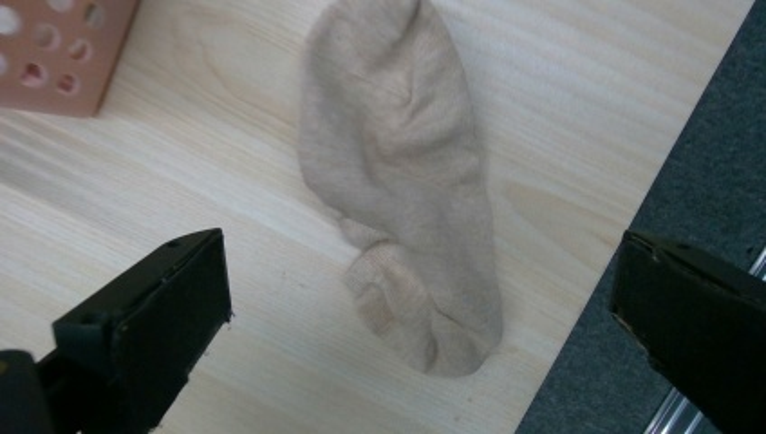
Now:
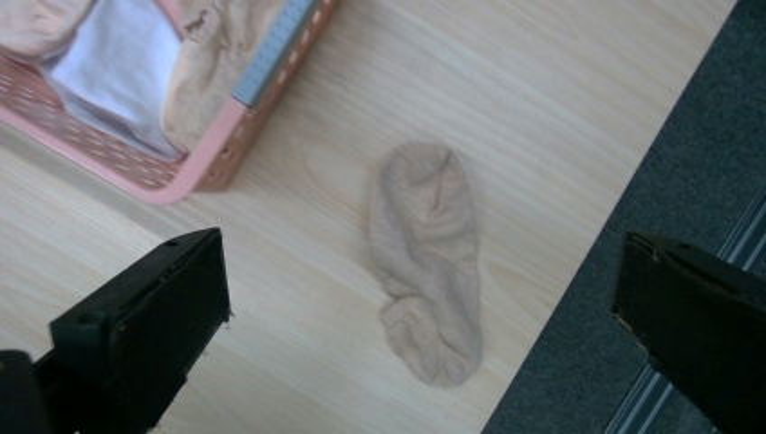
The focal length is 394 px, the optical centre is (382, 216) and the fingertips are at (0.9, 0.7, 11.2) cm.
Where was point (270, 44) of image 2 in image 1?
out of view
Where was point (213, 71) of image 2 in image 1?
out of view
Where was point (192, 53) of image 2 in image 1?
out of view
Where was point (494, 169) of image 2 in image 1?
[502, 29]
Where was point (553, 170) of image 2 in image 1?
[605, 20]
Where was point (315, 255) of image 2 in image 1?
[238, 196]
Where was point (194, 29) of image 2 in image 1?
out of view
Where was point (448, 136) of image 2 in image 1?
out of view
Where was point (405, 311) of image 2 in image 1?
[376, 269]
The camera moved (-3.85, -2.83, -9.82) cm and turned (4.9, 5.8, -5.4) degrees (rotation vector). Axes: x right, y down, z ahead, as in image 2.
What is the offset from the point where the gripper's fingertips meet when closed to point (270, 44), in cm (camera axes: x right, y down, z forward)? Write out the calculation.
Match in image 1: out of view, so can't triangulate
Depth by eye ≈ 19.1 cm
Right of the camera = (x - centre x) · depth / focal length = (270 - 382) · 19.1 / 394 = -5.4 cm
Down from the camera = (y - centre y) · depth / focal length = (44 - 216) · 19.1 / 394 = -8.3 cm
From the fingertips = (right, down, depth) - fingertips = (-5.4, -8.3, 19.1) - (0.9, 0.7, 11.2) = (-6.3, -9.0, 7.9) cm
Between the fingers? no
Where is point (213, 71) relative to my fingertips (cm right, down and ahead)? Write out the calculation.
Match in image 1: out of view, so can't triangulate
Depth by eye ≈ 25.1 cm
Right of the camera = (x - centre x) · depth / focal length = (213 - 382) · 25.1 / 394 = -10.8 cm
Down from the camera = (y - centre y) · depth / focal length = (71 - 216) · 25.1 / 394 = -9.2 cm
From the fingertips = (right, down, depth) - fingertips = (-10.8, -9.2, 25.1) - (0.9, 0.7, 11.2) = (-11.7, -9.9, 13.9) cm
Between the fingers? no
